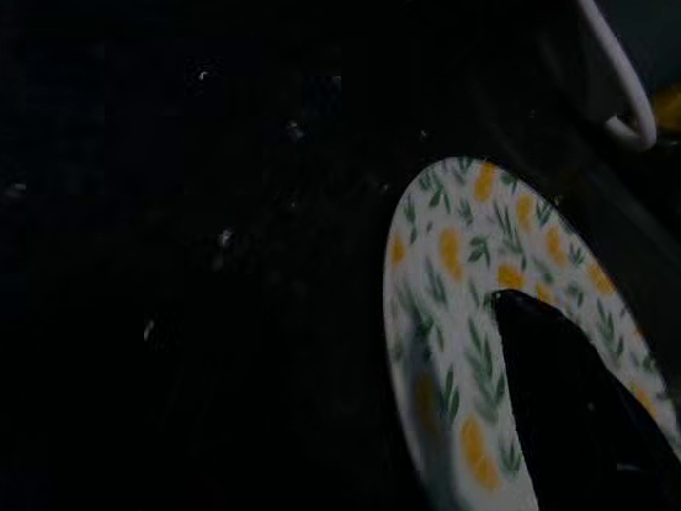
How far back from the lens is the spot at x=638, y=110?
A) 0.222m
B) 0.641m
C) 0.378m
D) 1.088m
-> C
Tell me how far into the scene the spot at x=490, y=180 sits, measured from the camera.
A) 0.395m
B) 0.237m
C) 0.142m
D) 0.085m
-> B
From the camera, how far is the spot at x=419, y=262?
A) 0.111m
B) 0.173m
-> B
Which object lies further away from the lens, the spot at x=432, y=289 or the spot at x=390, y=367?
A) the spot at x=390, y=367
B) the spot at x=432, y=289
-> B
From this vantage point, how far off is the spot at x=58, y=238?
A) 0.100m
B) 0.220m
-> A
